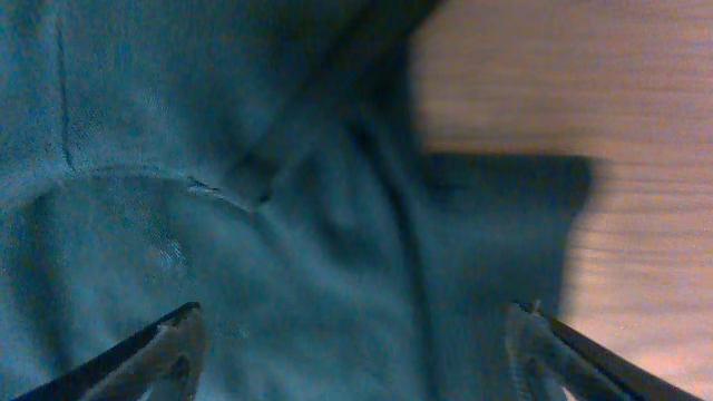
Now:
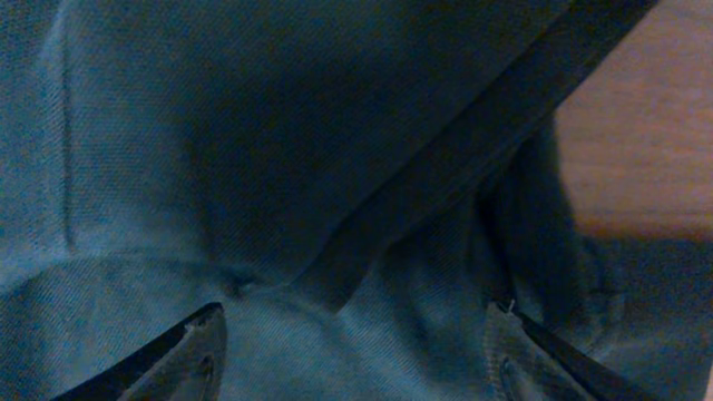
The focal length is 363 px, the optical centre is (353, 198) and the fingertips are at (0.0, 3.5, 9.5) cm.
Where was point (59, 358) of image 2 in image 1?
[67, 258]
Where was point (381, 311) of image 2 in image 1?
[300, 214]
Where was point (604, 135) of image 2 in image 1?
[456, 78]
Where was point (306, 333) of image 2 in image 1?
[249, 236]
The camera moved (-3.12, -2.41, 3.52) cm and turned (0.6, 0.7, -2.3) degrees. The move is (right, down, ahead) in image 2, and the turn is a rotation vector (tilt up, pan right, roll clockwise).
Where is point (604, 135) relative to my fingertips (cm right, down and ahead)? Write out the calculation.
Match in image 1: (456, 78)
Lens distortion: small
Corrected for the turn = (456, 78) rotated by (-0.6, -0.7, 2.3) degrees = (456, 87)
Disparity in x = 456 - 604 = -148 px
Pixels from centre = 456 - 353 = 103 px
Depth = (focal length · move right - pixels from centre · move ahead) / disparity = (363 · (-3.12) - 103 · 3.52) / (-148) = (-1132.56 - 362.56) / (-148) = -1495.12 / (-148) = 10.1 cm
Right of the camera = (x - centre x) · depth / focal length = (604 - 353) · 10.1 / 363 = 7.0 cm
Down from the camera = (y - centre y) · depth / focal length = (135 - 198) · 10.1 / 363 = -1.8 cm
Offset = (right, down, depth) - fingertips = (7.0, -1.8, 10.1) - (0.0, 3.5, 9.5) = (7.0, -5.3, 0.6) cm
Between the fingers? no
